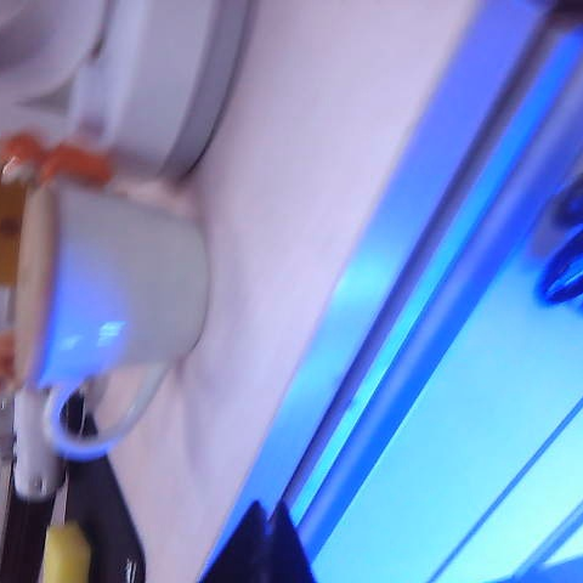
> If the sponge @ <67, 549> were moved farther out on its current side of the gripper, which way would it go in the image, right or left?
left
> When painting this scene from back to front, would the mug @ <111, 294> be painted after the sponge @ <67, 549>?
yes
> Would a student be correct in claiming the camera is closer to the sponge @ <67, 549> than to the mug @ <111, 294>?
no
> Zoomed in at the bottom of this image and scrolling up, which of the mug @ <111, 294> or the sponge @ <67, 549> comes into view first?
the sponge
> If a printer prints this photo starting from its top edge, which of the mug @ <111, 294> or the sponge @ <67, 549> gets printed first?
the mug
